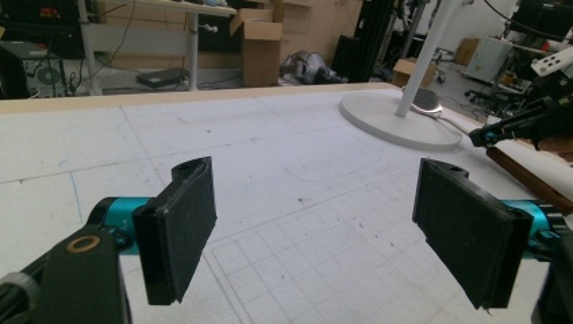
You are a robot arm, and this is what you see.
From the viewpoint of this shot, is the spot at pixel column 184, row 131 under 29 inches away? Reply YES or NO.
YES.
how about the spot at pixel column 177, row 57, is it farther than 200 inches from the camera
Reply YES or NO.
NO.
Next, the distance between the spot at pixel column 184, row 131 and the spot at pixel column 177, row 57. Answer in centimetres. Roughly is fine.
225 centimetres.
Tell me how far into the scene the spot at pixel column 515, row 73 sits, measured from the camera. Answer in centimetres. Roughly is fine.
341 centimetres.
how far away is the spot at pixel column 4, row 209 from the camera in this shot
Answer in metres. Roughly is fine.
0.21 metres.
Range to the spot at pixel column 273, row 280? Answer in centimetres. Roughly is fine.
20 centimetres.
